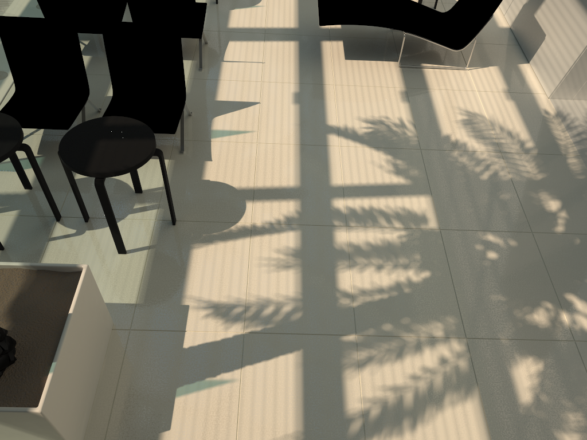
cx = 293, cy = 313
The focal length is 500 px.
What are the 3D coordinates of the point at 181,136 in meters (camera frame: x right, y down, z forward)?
(-1.08, -1.70, 4.81)

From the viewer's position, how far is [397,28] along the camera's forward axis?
5.61 metres

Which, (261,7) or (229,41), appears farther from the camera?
(261,7)

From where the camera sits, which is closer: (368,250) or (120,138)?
(120,138)

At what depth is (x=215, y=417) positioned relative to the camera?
3.25m

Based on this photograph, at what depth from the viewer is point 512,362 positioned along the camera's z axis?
3594 mm

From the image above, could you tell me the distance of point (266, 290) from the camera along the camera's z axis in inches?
153

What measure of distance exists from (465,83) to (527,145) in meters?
1.22

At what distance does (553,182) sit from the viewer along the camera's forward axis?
482 centimetres

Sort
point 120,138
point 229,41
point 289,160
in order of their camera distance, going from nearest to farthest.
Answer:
point 120,138 → point 289,160 → point 229,41

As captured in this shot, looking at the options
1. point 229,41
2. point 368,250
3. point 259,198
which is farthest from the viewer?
point 229,41

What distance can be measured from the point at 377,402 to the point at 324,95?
3.71 meters

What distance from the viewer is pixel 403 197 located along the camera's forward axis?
4.59 m

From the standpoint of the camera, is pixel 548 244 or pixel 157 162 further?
pixel 157 162

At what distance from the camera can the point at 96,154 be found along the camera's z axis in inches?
140

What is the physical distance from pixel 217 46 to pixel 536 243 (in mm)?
4371

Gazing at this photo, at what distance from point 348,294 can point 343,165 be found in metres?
1.59

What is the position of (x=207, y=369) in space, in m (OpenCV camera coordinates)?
(-0.59, 0.39, 3.45)

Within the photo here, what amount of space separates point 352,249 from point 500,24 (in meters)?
4.81

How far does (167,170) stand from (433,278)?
8.57ft

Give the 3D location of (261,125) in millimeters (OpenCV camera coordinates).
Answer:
(-334, -1937, 5154)

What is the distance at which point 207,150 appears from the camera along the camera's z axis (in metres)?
4.87

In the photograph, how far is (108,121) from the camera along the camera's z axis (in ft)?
12.4
